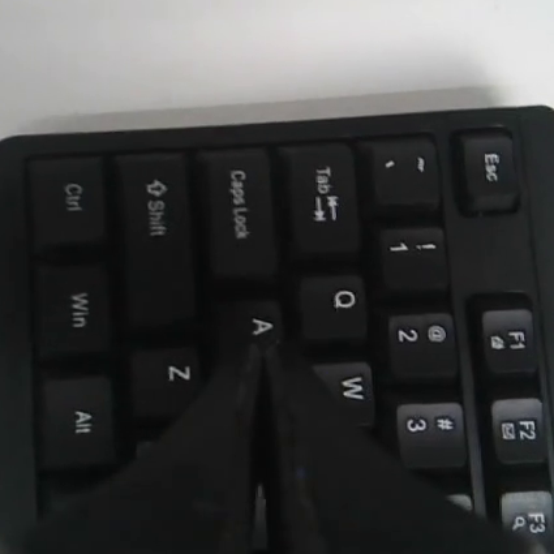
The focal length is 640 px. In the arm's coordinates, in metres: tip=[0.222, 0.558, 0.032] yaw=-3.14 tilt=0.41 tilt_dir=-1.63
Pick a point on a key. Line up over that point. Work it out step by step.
Key: pixel (258, 326)
Where the gripper would land: (252, 387)
Error right in the picture ~ 0.000 m
Error up in the picture ~ 0.017 m
Picture right, in the arm's axes = (cos(yaw), sin(yaw)) = (cos(-3.14), sin(-3.14)) = (-1.000, -0.002)
Picture up, in the arm's axes = (-sin(yaw), cos(yaw)) = (0.002, -1.000)
Move = error right * picture right + error up * picture up = 0.000 * (-1.000, -0.002) + 0.017 * (0.002, -1.000) = (0.000, -0.017) m
Target = tip + move = (0.222, 0.558) + (0.000, -0.017) = (0.222, 0.541) m
Length of the move = sqrt(0.000**2 + (-0.017)**2) = 0.017 m
Already lined up (within 0.02 m)? 0.017 < 0.02, so yes
